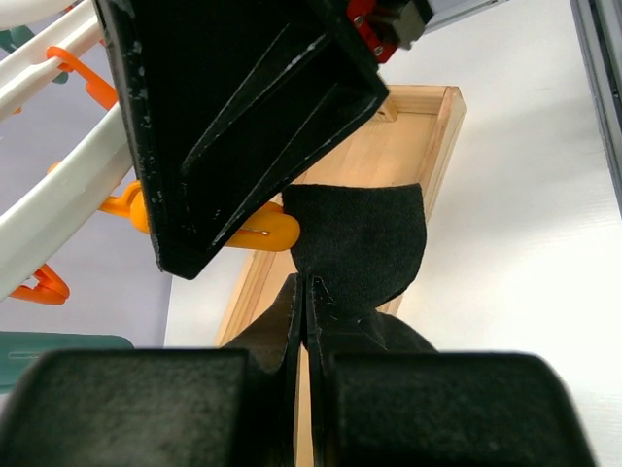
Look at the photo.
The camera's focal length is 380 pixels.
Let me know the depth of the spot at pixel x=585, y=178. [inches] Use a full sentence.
The distance from the camera to the spot at pixel x=585, y=178 is 17 inches.
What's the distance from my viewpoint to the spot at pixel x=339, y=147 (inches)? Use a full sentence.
Along the camera's viewing axis, the spot at pixel x=339, y=147 is 24 inches out.
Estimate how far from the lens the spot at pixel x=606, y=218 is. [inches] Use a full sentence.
By my estimate, the spot at pixel x=606, y=218 is 16 inches from the camera.
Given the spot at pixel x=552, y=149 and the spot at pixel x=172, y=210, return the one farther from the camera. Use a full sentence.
For the spot at pixel x=552, y=149 versus the spot at pixel x=172, y=210, the deeper object is the spot at pixel x=552, y=149.
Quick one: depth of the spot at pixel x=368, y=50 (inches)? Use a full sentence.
From the viewpoint of this photo, the spot at pixel x=368, y=50 is 3 inches away.
